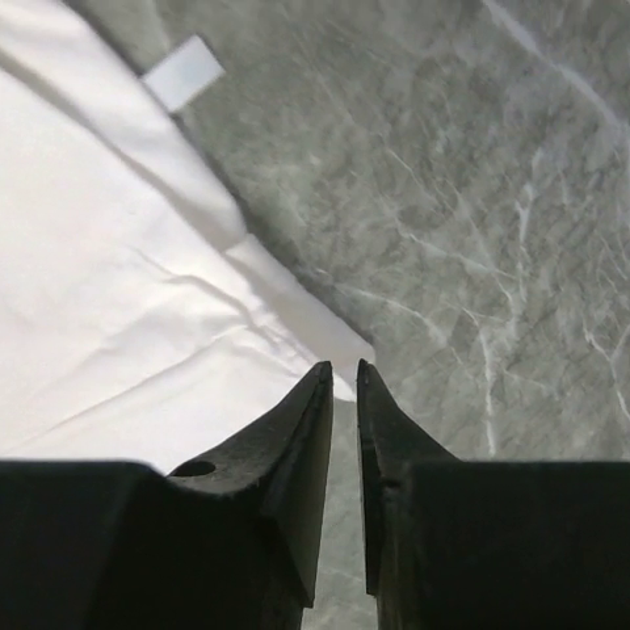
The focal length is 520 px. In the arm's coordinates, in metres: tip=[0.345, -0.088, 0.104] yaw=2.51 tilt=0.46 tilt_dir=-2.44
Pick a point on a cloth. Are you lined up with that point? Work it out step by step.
Cloth: pixel (113, 318)
Spot straight below the gripper: (328, 266)
Error right in the picture ≈ -0.098 m
Error up in the picture ≈ -0.020 m
Picture right, in the arm's axes = (cos(yaw), sin(yaw)) = (cos(2.51), sin(2.51)) = (-0.807, 0.590)
Picture up, in the arm's axes = (-sin(yaw), cos(yaw)) = (-0.590, -0.807)
Move = error right × picture right + error up × picture up = -0.098 × (-0.807, 0.590) + (-0.020) × (-0.590, -0.807) = (0.091, -0.042) m
Target = tip + move = (0.345, -0.088) + (0.091, -0.042) = (0.436, -0.130) m
Distance to move = √(0.091² + (-0.042)²) = 0.100 m
Lined up (within 0.02 m)? 0.100 ≥ 0.02, so no
